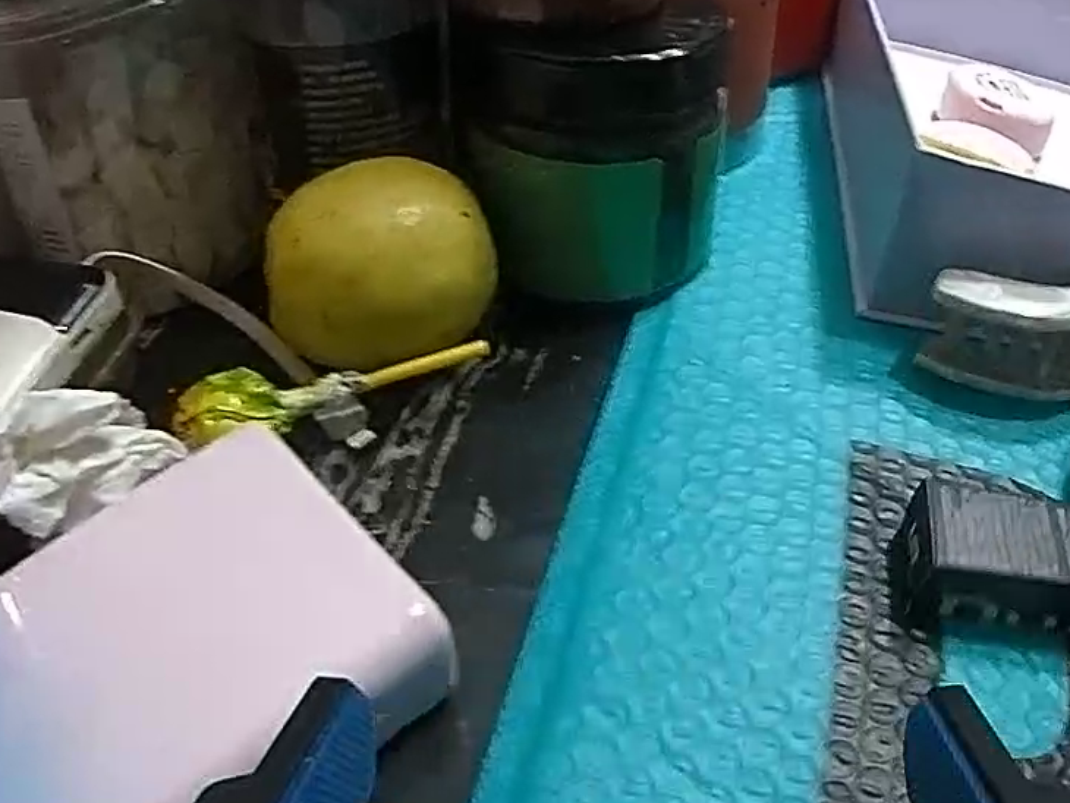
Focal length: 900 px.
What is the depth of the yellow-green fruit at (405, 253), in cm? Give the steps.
True size: about 5.5 cm
Opposite edges: (268, 293), (487, 230)
Apparent size = sqrt((487 - 268)^2 + (293 - 230)^2) = 228 px
Depth = focal length * true size / apparent size = 900 * 5.5 / 228 = 21.7 cm
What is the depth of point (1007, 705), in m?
0.178
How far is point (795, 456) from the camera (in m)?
0.221
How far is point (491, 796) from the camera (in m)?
0.161
